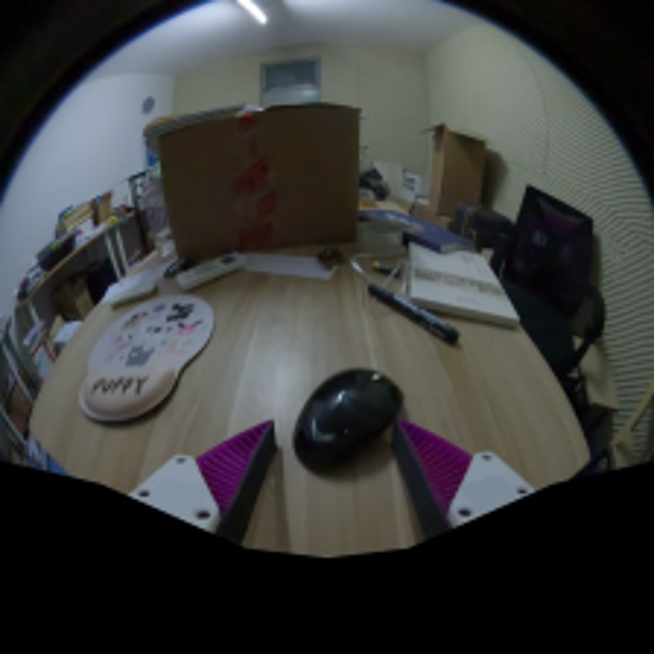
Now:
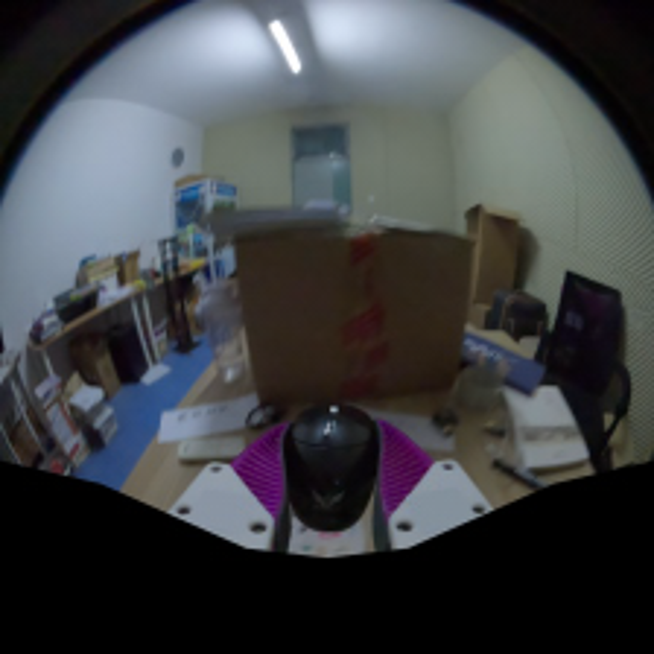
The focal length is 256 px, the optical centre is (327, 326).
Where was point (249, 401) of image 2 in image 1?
[172, 261]
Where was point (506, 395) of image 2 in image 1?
[410, 248]
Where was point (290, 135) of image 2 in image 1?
[260, 71]
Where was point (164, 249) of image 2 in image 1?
[135, 185]
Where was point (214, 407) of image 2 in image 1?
[146, 272]
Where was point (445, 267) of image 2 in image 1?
[325, 128]
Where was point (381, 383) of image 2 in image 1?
[276, 232]
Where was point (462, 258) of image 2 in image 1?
[343, 121]
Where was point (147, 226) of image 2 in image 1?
[119, 169]
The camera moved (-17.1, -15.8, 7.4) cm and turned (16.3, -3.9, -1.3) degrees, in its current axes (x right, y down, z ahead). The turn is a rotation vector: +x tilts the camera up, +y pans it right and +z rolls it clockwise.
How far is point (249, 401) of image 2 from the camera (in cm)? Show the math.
Same point in image 1: (172, 261)
Lens distortion: too large to triangulate
Estimated depth: about 49.0 cm
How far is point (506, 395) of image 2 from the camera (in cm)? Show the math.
Same point in image 1: (410, 248)
Lens distortion: too large to triangulate
Estimated depth: about 42.3 cm
